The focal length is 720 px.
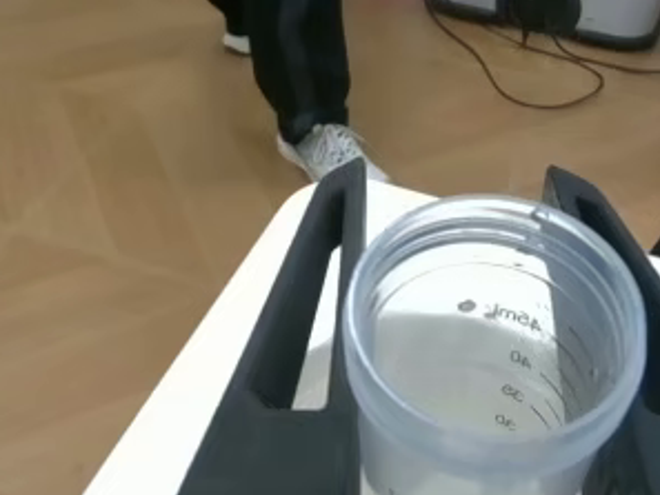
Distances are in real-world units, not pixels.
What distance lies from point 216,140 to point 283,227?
119.3 cm

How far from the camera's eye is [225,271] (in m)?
1.20

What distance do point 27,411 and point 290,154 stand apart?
0.62m

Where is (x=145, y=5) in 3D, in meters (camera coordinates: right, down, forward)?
(-0.453, -0.603, 1.801)

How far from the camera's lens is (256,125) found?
1468mm

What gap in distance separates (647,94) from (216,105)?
37.12 inches

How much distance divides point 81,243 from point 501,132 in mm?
826

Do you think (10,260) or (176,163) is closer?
(10,260)

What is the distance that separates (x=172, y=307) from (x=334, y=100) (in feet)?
1.47

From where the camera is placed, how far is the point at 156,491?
0.21m

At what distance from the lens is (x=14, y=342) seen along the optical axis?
1.12 m

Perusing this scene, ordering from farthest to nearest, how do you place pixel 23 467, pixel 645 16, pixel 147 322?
pixel 645 16
pixel 147 322
pixel 23 467

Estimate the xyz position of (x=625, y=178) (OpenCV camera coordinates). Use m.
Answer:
(0.574, -0.134, 1.342)

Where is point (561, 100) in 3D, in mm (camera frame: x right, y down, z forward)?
(504, -319, 1512)

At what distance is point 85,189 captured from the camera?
134.7 centimetres

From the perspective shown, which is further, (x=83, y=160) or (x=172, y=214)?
(x=83, y=160)

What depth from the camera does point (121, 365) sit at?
1083mm

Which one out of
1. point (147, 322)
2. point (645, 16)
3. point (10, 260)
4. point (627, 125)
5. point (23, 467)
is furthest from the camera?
point (645, 16)

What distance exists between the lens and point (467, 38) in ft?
5.53

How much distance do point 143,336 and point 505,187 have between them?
2.280ft

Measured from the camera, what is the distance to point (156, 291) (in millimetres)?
1179

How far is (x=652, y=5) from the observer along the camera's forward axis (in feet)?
5.13

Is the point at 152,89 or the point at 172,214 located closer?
the point at 172,214
